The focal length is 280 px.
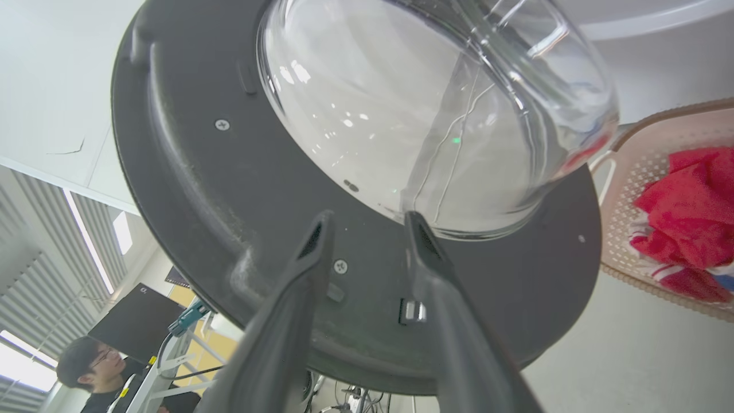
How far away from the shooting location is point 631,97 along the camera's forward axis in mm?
449

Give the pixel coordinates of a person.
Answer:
(86, 367)

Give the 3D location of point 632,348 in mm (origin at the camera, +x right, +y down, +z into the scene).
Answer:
(408, 221, 414)

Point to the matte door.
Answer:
(188, 172)

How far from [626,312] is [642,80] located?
1.185 ft

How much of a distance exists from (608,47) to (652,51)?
5.1 centimetres

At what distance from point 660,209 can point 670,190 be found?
0.085 feet

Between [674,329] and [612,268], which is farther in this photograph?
[612,268]

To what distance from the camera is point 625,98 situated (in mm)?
459

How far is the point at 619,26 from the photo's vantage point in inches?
13.38

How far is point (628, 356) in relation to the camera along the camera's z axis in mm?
414

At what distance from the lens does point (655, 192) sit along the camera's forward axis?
363mm

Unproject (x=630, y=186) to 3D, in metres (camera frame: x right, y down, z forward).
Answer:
(0.403, -0.026, 0.418)

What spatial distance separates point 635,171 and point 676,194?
9.5cm

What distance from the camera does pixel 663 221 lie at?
34.5 cm

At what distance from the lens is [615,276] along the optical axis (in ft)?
1.488

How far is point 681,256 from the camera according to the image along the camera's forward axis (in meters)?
0.361

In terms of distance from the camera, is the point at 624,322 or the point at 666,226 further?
the point at 624,322
